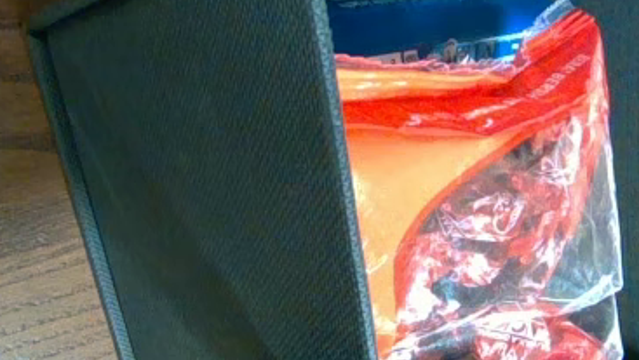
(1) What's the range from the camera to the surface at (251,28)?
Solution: 7.3 cm
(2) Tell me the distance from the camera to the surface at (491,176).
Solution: 11.9 cm
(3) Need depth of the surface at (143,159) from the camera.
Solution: 10.1 cm
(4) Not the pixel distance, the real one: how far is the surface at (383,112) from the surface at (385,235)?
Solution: 2.2 cm
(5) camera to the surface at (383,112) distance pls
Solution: 10.5 cm
